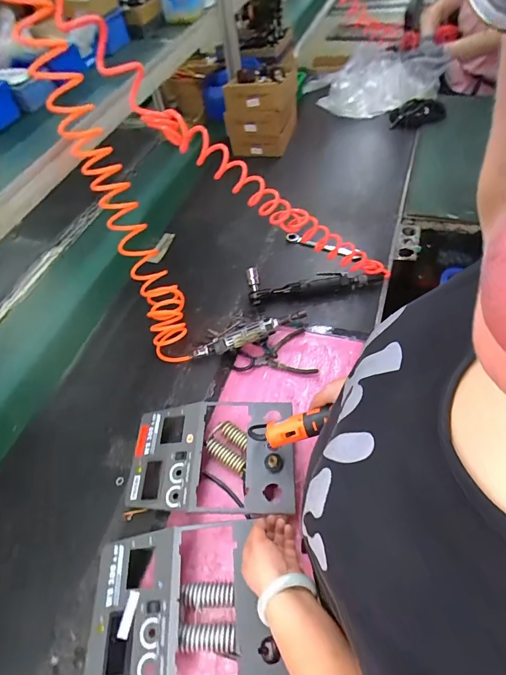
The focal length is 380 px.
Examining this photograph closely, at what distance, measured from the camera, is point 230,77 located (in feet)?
3.74

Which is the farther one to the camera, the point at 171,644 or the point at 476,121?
the point at 476,121

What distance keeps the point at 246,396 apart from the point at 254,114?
0.89m

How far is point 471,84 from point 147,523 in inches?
68.77

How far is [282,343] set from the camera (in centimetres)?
87.1

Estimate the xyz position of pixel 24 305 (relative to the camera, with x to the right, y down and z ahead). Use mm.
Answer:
(-640, -89, 1049)

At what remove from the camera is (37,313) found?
3.544 feet

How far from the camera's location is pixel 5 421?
872mm

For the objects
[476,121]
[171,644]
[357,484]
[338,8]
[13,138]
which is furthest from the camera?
[338,8]

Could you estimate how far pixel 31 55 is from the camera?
73.2 cm

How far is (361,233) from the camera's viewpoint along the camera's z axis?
1.08 meters

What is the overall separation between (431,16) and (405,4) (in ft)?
0.83

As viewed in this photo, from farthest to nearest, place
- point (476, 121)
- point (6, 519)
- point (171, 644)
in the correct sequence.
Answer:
1. point (476, 121)
2. point (6, 519)
3. point (171, 644)

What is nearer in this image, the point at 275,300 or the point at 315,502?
the point at 315,502

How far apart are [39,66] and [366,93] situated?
1060 mm

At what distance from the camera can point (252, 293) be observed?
3.106 ft

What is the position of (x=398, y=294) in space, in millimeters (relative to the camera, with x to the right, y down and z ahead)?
(531, -159, 1372)

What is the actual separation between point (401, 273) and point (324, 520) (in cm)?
126.4

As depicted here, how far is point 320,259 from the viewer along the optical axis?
3.153ft

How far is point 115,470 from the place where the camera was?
2.478 feet

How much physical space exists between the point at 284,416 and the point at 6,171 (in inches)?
32.65

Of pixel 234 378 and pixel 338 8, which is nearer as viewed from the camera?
pixel 234 378

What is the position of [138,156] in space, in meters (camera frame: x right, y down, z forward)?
(-0.406, -0.644, 1.336)
